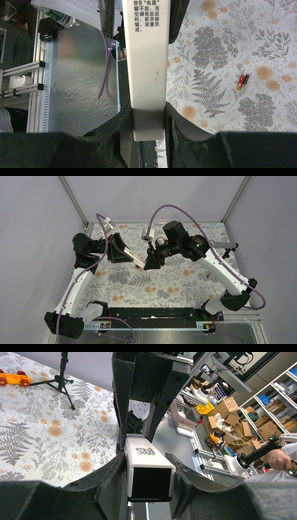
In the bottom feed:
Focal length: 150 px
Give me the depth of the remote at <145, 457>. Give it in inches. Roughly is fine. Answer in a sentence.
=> The distance from the camera to the remote at <145, 457> is 4 in.
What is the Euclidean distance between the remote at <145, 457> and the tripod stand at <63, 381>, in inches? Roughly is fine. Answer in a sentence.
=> Between the remote at <145, 457> and the tripod stand at <63, 381>, the distance is 26 in.
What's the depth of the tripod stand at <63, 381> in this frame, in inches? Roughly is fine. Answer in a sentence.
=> From the lens, the tripod stand at <63, 381> is about 24 in away.
